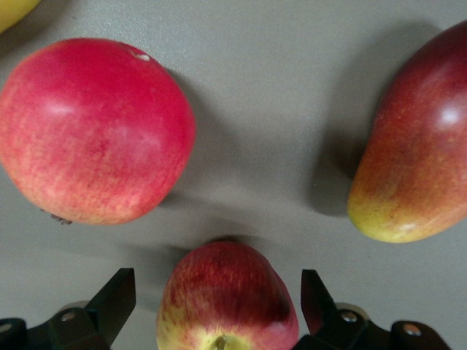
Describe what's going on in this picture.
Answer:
Several pieces of fruit are spread out on a plain grey surface, seen from above. A round pink-red fruit is on the left, a red and yellow mango-like fruit is on the right, and a red apple sits between the gripper's black fingers at the bottom. Part of something yellow shows in the top left corner.
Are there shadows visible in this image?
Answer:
Yes, soft dark shadows fall on the surface beside the fruit.
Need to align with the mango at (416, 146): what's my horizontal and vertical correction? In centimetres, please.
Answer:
right 9.2 cm and up 8.0 cm
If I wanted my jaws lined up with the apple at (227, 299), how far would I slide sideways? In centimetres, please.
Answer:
right 0.7 cm
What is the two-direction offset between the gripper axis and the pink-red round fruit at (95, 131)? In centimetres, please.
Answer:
left 3.6 cm and up 8.4 cm
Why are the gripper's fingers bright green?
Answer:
They aren't green; they're black.
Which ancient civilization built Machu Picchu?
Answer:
Machu Picchu was built by the Inca in the 15th century.
